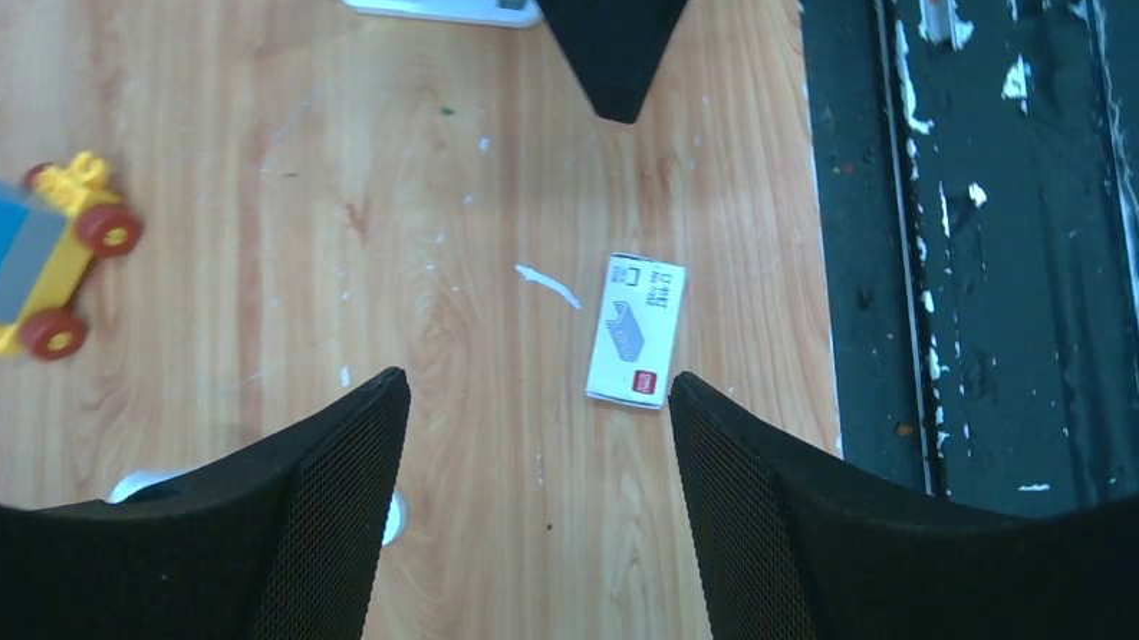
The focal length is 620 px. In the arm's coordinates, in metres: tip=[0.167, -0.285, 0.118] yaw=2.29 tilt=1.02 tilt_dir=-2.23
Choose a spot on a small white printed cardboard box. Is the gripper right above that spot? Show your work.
Small white printed cardboard box: pixel (642, 294)
Where the gripper would land: (614, 377)
Error right in the image ~ 0.011 m
Error up in the image ~ 0.032 m
Image right, in the arm's axes = (cos(yaw), sin(yaw)) = (cos(2.29), sin(2.29)) = (-0.659, 0.752)
Image up, in the arm's axes = (-sin(yaw), cos(yaw)) = (-0.752, -0.659)
Move = error right * image right + error up * image up = 0.011 * (-0.659, 0.752) + 0.032 * (-0.752, -0.659) = (-0.031, -0.013) m
Target = tip + move = (0.167, -0.285) + (-0.031, -0.013) = (0.136, -0.298) m
Length of the move = sqrt((-0.031)**2 + (-0.013)**2) = 0.034 m
Lined up (within 0.02 m)? 0.034 >= 0.02, so no
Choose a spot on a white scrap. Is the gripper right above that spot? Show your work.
White scrap: pixel (532, 274)
Where the gripper would land: (614, 377)
Error right in the image ~ -0.039 m
Error up in the image ~ 0.043 m
Image right, in the arm's axes = (cos(yaw), sin(yaw)) = (cos(2.29), sin(2.29)) = (-0.659, 0.752)
Image up, in the arm's axes = (-sin(yaw), cos(yaw)) = (-0.752, -0.659)
Move = error right * image right + error up * image up = -0.039 * (-0.659, 0.752) + 0.043 * (-0.752, -0.659) = (-0.007, -0.058) m
Target = tip + move = (0.167, -0.285) + (-0.007, -0.058) = (0.160, -0.343) m
Length of the move = sqrt((-0.007)**2 + (-0.058)**2) = 0.058 m
Lined up (within 0.02 m)? 0.058 >= 0.02, so no
